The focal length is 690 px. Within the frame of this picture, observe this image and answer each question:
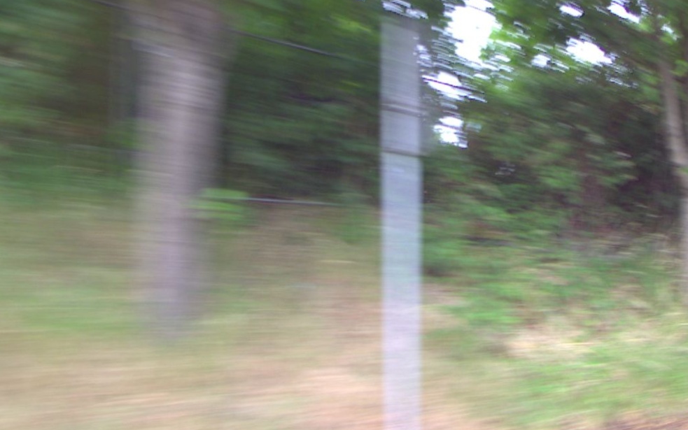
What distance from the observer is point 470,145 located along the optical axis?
10.3 meters

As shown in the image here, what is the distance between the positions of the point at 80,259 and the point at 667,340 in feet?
22.7

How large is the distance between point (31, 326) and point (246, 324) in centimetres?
157

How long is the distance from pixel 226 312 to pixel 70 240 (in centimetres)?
158

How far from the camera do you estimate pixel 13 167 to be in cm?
708

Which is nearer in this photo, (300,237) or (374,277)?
(374,277)

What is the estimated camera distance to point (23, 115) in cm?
726

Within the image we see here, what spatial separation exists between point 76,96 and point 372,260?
3243 millimetres

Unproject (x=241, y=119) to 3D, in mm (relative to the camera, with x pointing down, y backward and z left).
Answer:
(-1020, -8165, 1112)

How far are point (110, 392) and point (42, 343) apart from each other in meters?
0.51

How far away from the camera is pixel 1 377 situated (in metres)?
4.51

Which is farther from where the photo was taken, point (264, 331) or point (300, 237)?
point (300, 237)

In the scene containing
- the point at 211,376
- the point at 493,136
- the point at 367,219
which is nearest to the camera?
the point at 211,376

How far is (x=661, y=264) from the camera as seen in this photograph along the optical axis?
9766 millimetres

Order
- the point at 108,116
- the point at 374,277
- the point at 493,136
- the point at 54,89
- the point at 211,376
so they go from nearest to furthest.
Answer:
the point at 211,376 < the point at 54,89 < the point at 374,277 < the point at 108,116 < the point at 493,136

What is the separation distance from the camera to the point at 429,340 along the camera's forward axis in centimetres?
642

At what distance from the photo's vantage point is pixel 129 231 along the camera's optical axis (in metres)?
6.15

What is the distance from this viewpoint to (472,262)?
308 inches

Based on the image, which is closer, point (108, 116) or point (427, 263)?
point (108, 116)

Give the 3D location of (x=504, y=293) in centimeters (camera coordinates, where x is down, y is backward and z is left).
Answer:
(83, -751, -179)

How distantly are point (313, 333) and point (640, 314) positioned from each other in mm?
5299

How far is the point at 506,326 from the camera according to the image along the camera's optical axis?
7.01 metres

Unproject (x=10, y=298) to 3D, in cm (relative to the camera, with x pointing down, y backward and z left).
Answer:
(55, -495, 221)
